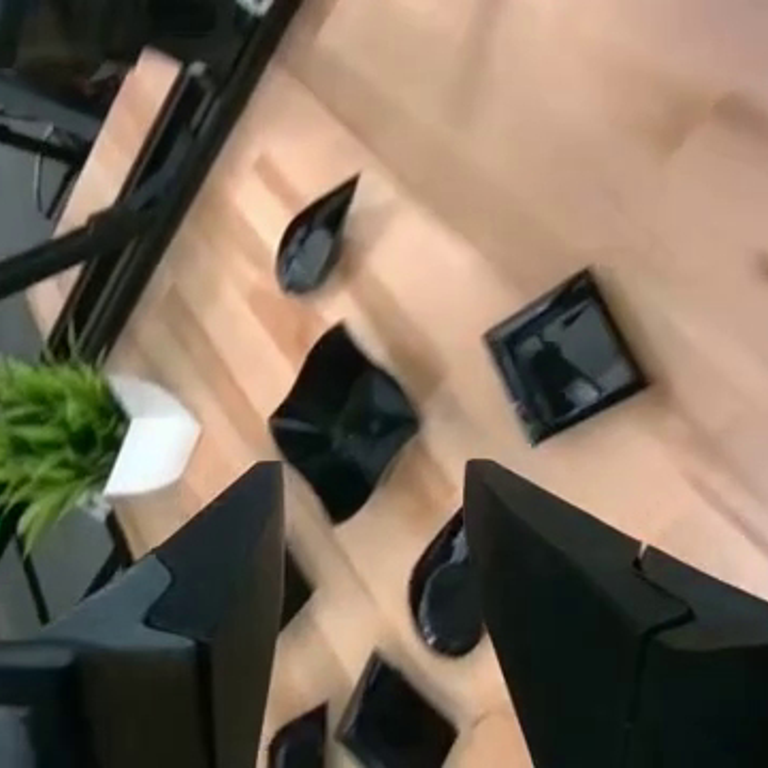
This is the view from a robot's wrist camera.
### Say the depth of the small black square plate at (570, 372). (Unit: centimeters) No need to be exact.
32

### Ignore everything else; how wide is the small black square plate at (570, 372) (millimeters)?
57

